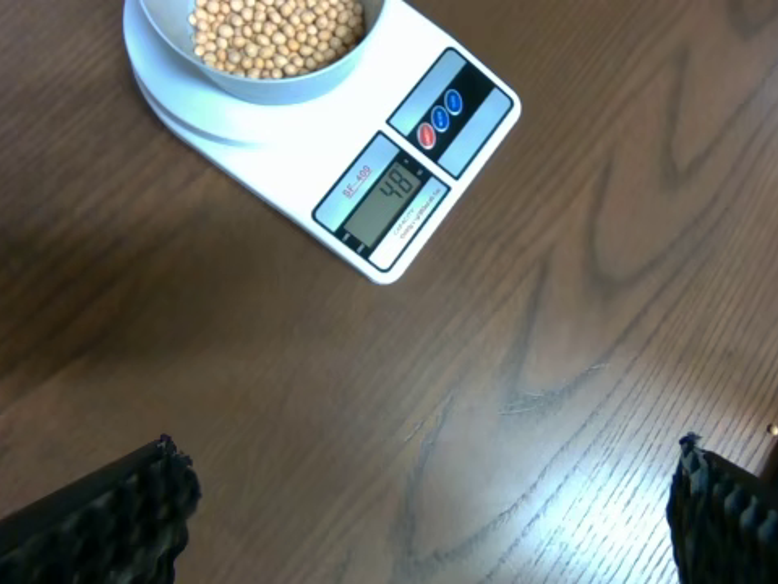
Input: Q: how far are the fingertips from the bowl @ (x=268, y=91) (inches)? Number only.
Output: 8.8
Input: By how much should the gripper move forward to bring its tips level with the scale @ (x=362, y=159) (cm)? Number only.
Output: 24.0
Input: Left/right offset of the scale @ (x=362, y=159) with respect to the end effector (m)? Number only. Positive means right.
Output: -0.043
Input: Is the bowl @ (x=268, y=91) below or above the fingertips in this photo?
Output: above
